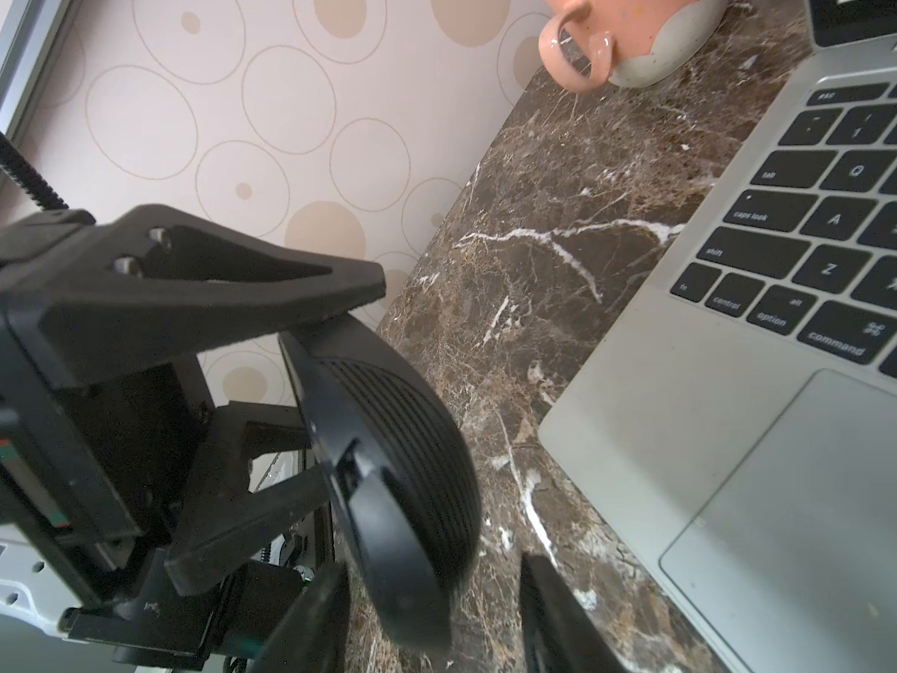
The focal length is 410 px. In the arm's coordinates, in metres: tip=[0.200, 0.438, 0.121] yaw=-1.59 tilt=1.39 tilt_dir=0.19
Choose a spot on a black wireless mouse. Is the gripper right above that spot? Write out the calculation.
Black wireless mouse: pixel (396, 489)
Where the gripper would land: (437, 579)
Offset right in the image ≈ 0.015 m (measured parallel to the ground, though from here the point appears left of the landing spot)
Offset up in the image ≈ 0.005 m
Image right, in the arm's axes = (cos(yaw), sin(yaw)) = (cos(-1.59), sin(-1.59)) = (-0.019, -1.000)
Image up, in the arm's axes = (-sin(yaw), cos(yaw)) = (1.000, -0.019)
Move = offset right × image right + offset up × image up = 0.015 × (-0.019, -1.000) + 0.005 × (1.000, -0.019) = (0.005, -0.015) m
Goal = tip + move = (0.200, 0.438) + (0.005, -0.015) = (0.205, 0.423) m
Length of the move = √(0.005² + (-0.015)²) = 0.016 m
Lined up (within 0.02 m)? 0.016 < 0.02, so yes
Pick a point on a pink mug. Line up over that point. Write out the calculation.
Pink mug: pixel (612, 35)
Where the gripper would land: (437, 579)
Offset right in the image ≈ 0.117 m
Offset up in the image ≈ 0.277 m
Image right, in the arm's axes = (cos(yaw), sin(yaw)) = (cos(-1.59), sin(-1.59)) = (-0.019, -1.000)
Image up, in the arm's axes = (-sin(yaw), cos(yaw)) = (1.000, -0.019)
Move = offset right × image right + offset up × image up = 0.117 × (-0.019, -1.000) + 0.277 × (1.000, -0.019) = (0.275, -0.122) m
Goal = tip + move = (0.200, 0.438) + (0.275, -0.122) = (0.475, 0.316) m
Length of the move = √(0.275² + (-0.122)²) = 0.301 m
Already lined up (within 0.02 m)? 0.301 ≥ 0.02, so no
